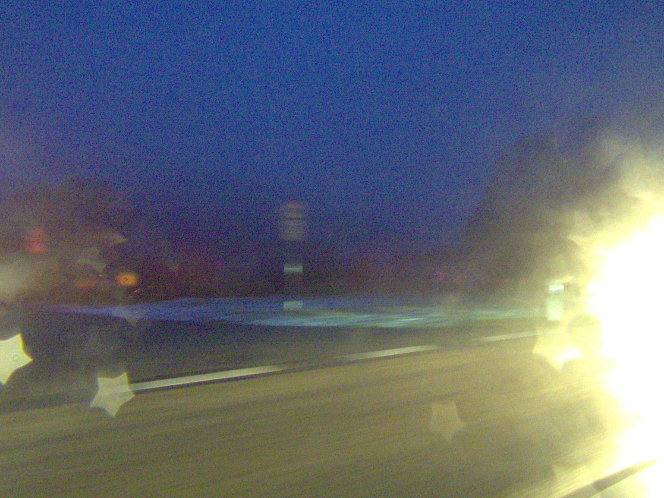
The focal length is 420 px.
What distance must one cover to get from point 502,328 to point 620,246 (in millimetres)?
34064

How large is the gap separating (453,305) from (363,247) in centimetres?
1376

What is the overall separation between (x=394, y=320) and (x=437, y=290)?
13.6m

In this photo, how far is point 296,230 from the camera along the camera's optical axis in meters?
12.2

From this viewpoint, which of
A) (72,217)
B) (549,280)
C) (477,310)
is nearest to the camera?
(549,280)

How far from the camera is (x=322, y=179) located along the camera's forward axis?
1215 centimetres

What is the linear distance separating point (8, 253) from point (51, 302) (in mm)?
4211

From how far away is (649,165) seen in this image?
32.5 metres

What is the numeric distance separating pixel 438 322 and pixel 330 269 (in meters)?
15.5

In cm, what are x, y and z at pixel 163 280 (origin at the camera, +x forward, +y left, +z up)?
(1972, 801, -145)

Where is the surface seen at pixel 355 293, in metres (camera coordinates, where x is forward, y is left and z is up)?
(20.87, -1.14, -2.08)

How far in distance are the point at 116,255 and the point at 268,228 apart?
12.0 meters

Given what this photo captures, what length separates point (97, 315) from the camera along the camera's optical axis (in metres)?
12.6

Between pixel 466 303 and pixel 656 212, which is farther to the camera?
pixel 656 212

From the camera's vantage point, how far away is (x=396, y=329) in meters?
9.63

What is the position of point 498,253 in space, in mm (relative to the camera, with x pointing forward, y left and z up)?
(63408, -24025, -735)

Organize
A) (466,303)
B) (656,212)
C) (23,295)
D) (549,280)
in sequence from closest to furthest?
(549,280)
(466,303)
(23,295)
(656,212)

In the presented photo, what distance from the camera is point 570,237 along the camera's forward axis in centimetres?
3459

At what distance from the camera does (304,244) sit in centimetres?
1243

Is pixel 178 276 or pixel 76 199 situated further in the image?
pixel 76 199

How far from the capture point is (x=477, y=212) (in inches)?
2442

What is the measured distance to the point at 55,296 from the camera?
1923 centimetres

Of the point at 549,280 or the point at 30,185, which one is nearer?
the point at 549,280
